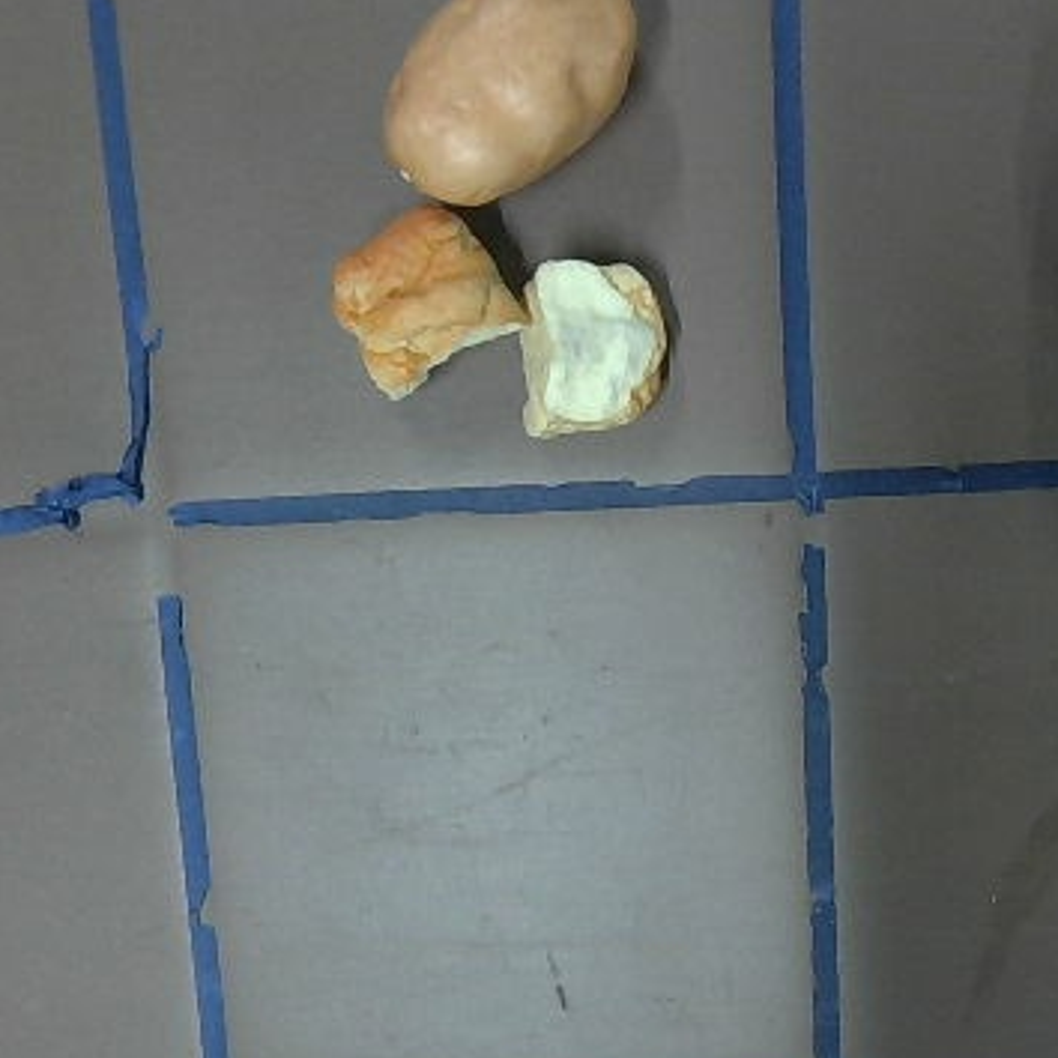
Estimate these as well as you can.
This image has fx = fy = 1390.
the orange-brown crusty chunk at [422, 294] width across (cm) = 5.2
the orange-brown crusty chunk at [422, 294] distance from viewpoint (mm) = 454
